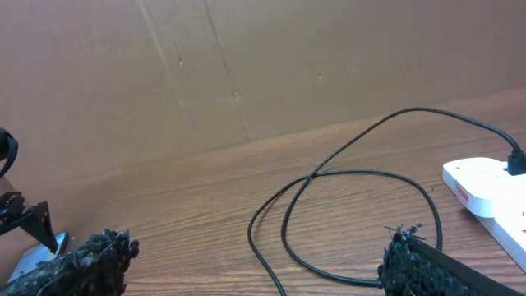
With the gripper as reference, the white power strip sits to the right.
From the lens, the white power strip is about 26 cm away.
